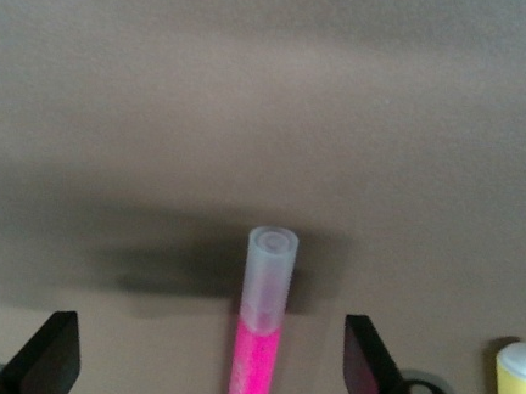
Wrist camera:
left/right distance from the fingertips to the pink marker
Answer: right 1.6 cm
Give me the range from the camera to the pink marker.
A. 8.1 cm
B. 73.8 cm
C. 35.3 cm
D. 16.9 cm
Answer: D
